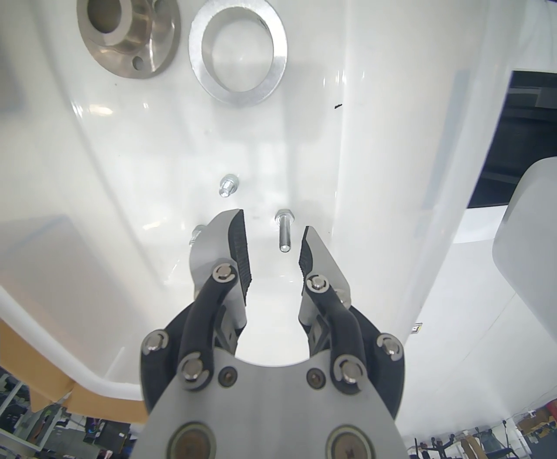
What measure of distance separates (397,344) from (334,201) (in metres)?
0.109

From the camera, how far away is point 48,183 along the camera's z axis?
159 mm

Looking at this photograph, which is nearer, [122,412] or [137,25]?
[137,25]

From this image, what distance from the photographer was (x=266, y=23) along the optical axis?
0.315ft

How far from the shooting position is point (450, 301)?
1269 millimetres

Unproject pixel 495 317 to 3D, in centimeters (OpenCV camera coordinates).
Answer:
(162.6, 61.8, 136.9)

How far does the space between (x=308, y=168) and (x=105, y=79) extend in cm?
14.1

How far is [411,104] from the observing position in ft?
0.399

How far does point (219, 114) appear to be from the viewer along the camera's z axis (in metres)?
0.130

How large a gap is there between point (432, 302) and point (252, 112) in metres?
1.635

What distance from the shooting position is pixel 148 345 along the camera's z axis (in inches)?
2.71

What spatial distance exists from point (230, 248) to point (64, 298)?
166 mm

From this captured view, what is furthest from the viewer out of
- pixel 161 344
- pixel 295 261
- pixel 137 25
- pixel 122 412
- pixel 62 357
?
pixel 122 412

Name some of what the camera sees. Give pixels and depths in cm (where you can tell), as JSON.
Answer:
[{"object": "aluminium ring", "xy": [238, 52]}, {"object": "flange", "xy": [129, 31], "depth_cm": 9.0}, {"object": "small bolt", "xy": [198, 232]}, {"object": "long bolt", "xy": [286, 232]}, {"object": "counter", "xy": [152, 144], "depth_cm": 14.1}]

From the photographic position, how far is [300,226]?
0.173 m

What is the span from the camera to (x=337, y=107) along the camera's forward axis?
0.409 feet

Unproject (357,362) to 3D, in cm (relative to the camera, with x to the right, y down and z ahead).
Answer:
(2.6, 3.9, 6.0)

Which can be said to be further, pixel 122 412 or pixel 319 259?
pixel 122 412
